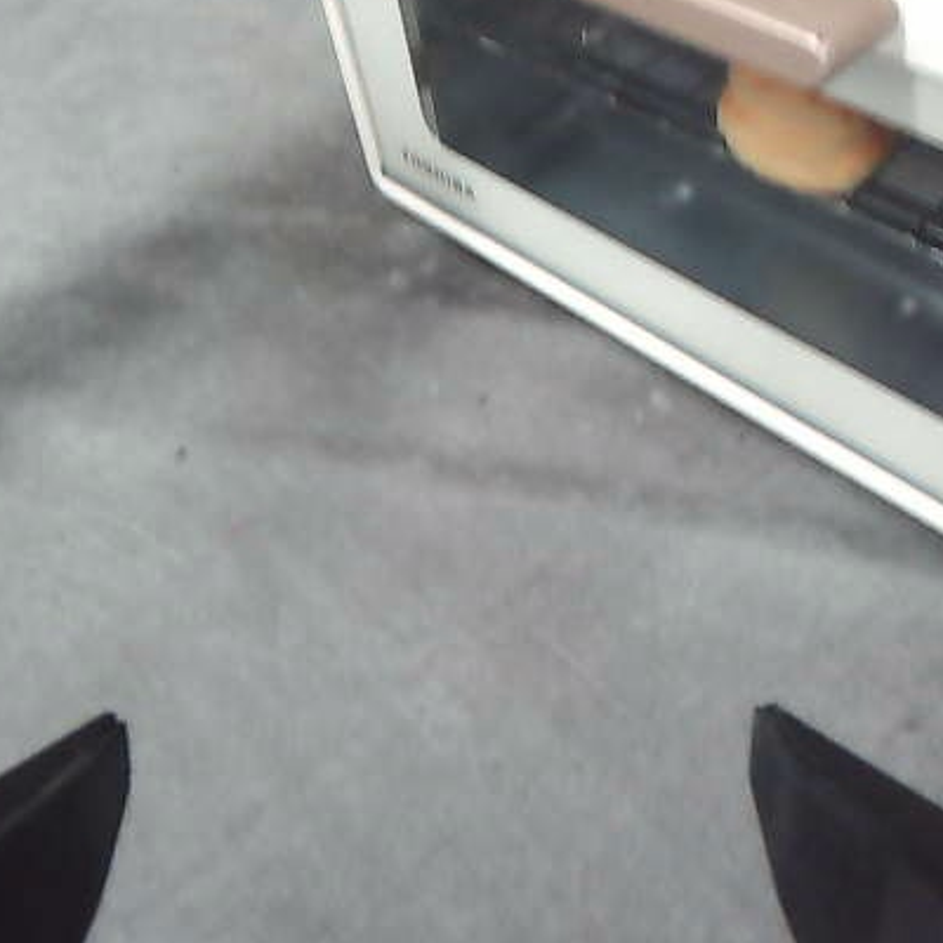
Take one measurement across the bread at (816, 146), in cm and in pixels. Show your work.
Physical size ~ 4.9 cm
Edges: (717, 105), (873, 170)
Size in the image = sqrt((873 - 717)**2 + (170 - 105)**2) = 169 px
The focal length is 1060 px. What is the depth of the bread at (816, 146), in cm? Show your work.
Depth = focal length * physical size / size in the image = 1060 * 4.9 / 169 = 30.7 cm
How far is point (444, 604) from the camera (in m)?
0.369
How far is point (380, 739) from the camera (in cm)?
34.7
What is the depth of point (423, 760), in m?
0.341
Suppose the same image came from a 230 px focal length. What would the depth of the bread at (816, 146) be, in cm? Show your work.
Depth = focal length * physical size / size in the image = 230 * 4.9 / 169 = 6.7 cm
